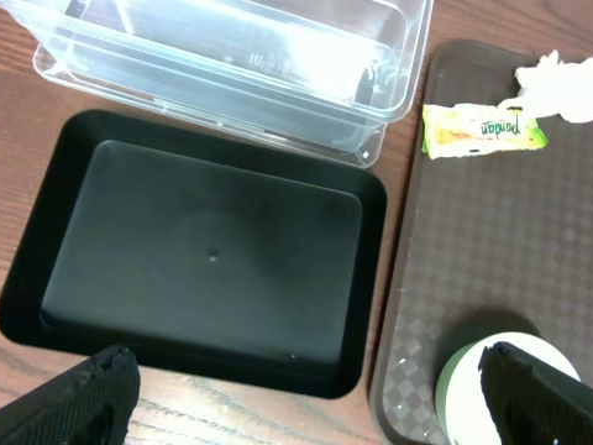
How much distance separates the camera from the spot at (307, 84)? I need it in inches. 15.4 inches
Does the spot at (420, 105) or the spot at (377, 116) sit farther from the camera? the spot at (420, 105)
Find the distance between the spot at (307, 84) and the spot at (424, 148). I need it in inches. 5.1 inches
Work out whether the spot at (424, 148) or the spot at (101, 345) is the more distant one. the spot at (424, 148)
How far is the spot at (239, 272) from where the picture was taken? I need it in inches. 13.6 inches
